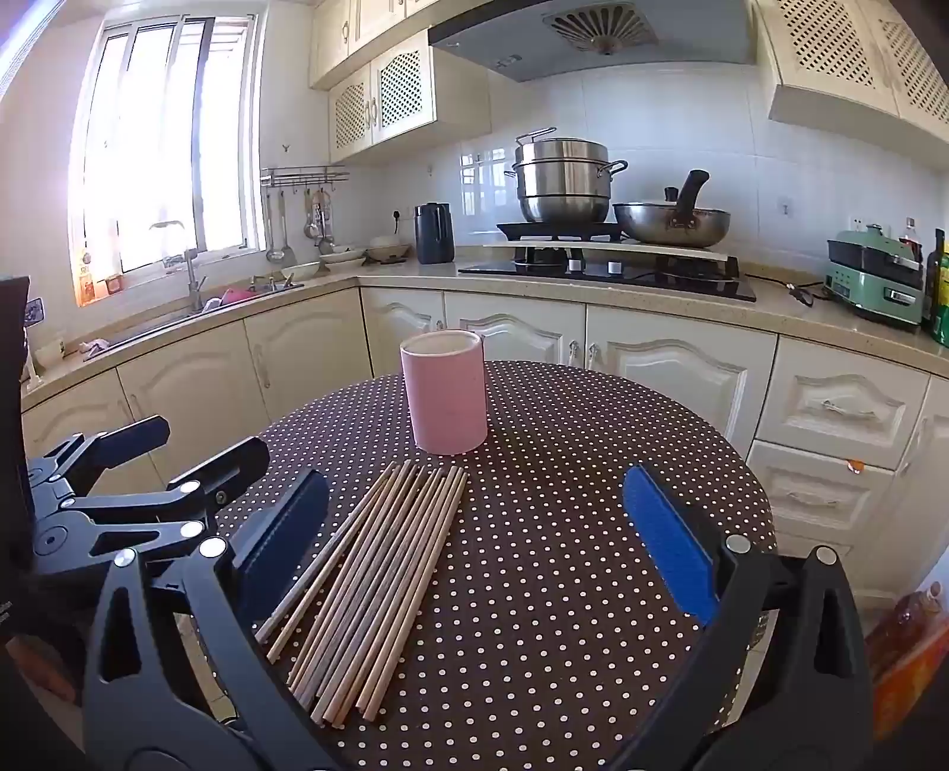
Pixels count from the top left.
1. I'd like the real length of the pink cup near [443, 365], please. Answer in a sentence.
Measured along its longest side, the pink cup near [443, 365] is about 13.4 cm.
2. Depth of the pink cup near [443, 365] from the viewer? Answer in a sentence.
The camera is separated from the pink cup near [443, 365] by 33.6 cm.
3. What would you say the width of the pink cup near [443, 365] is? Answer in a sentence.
The pink cup near [443, 365] has a width of 7.8 cm.
